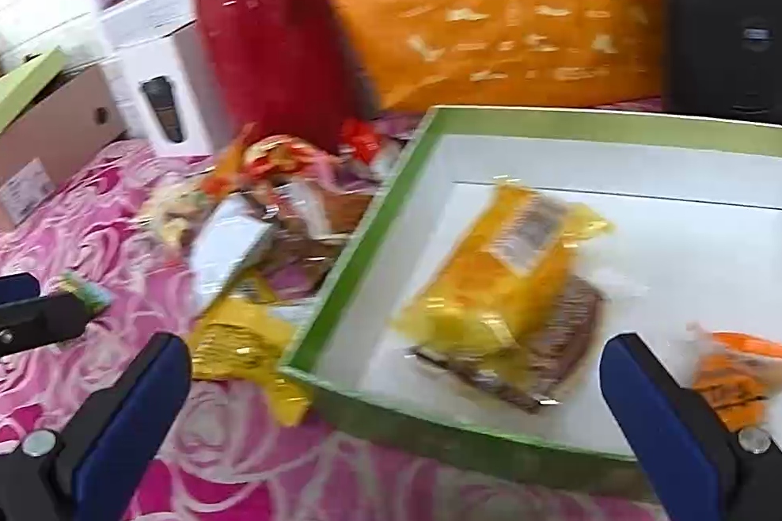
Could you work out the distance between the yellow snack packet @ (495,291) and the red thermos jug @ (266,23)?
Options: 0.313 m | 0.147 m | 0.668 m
0.313 m
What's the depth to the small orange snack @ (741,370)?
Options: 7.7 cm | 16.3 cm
16.3 cm
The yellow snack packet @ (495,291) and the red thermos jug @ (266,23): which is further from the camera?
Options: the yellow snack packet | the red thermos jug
the red thermos jug
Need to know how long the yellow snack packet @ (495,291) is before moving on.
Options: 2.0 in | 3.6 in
3.6 in
